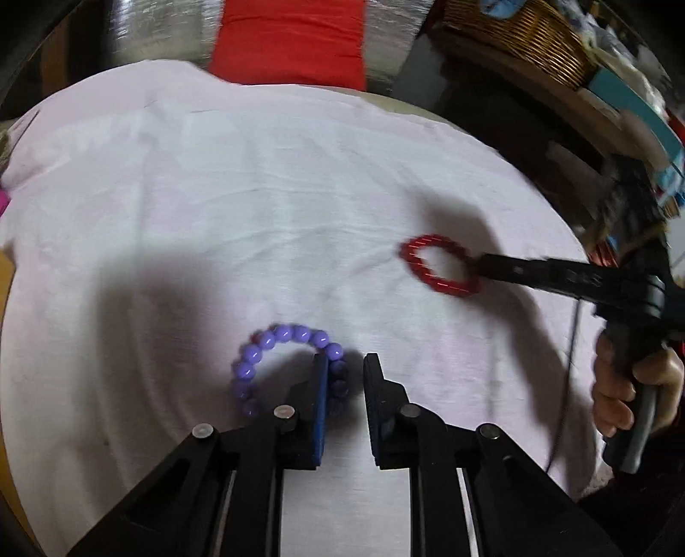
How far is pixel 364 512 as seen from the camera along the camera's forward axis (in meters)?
0.10

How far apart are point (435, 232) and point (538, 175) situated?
735 mm

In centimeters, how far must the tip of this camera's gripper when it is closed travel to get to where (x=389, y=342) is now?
3.1

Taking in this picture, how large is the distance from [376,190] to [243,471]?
8.55 inches

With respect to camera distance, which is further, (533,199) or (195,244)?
(533,199)

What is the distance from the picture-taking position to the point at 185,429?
9.5 cm

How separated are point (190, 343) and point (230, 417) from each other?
4.2cm

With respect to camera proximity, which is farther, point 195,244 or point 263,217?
point 263,217

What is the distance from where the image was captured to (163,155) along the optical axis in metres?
0.18

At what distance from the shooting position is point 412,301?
16.1 centimetres

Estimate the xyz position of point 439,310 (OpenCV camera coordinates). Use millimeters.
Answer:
(63, 10, 164)

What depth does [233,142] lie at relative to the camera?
0.695ft

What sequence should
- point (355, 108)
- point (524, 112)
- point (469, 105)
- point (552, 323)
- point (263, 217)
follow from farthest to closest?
1. point (469, 105)
2. point (524, 112)
3. point (355, 108)
4. point (552, 323)
5. point (263, 217)

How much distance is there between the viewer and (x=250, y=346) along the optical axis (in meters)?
0.12

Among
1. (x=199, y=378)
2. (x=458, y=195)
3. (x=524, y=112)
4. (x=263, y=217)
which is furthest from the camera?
(x=524, y=112)

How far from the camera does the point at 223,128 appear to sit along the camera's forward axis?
22.4 centimetres

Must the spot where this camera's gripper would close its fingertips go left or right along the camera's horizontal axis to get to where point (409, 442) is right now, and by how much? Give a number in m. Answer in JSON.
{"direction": "right", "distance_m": 0.020}

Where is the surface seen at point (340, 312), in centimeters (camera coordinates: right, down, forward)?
(-0.1, 0.9, 14.4)

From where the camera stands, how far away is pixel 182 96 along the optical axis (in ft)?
0.78

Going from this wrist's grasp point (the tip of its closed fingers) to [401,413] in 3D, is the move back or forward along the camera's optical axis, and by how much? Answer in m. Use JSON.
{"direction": "back", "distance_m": 0.055}

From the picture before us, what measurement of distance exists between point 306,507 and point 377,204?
0.21m

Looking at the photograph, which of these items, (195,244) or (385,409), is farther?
(195,244)

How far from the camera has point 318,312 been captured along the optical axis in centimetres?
14.1

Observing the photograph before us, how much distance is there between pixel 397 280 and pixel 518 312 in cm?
12.1

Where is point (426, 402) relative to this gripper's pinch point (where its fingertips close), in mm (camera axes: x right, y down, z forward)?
(46, 23, 1)

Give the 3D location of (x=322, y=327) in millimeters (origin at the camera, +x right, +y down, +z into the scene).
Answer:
(-11, 16, 138)

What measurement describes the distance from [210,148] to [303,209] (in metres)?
0.13
